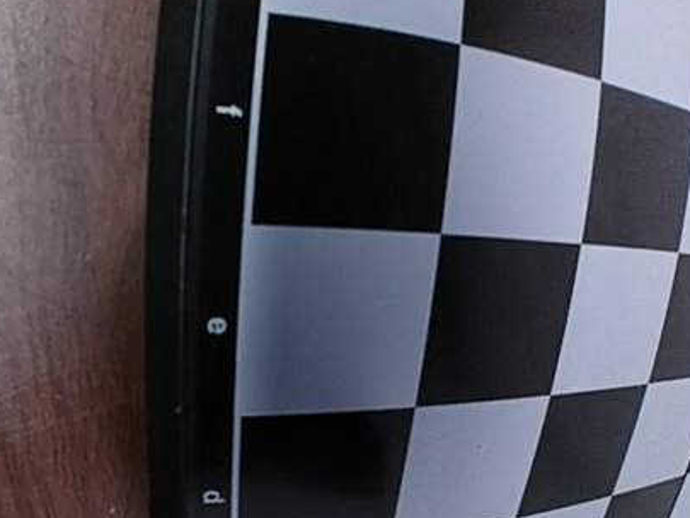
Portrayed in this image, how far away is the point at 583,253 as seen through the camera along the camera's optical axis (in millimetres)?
107

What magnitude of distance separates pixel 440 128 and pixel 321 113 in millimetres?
20

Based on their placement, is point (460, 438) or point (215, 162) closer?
point (215, 162)

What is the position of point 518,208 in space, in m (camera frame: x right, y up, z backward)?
(0.031, 0.009, -0.099)

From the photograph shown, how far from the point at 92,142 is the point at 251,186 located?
3.0 cm

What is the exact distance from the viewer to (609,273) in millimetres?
110

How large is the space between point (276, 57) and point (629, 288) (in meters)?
0.085

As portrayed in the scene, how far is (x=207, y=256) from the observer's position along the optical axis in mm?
84

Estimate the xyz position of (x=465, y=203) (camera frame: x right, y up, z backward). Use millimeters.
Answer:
(20, 9, -96)

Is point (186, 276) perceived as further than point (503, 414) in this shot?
No

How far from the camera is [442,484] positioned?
4.28 inches

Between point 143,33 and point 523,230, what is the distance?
7.4 cm

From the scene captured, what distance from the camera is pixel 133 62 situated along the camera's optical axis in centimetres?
8.9

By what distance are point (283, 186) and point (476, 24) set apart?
0.042 metres

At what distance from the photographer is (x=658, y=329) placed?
120mm

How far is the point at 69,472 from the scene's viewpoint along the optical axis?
100mm

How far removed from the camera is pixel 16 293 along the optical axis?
90mm

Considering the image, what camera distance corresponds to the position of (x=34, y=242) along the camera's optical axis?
8.9cm

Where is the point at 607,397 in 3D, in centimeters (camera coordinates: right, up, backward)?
(5.9, -3.0, -11.9)

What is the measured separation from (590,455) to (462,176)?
76mm
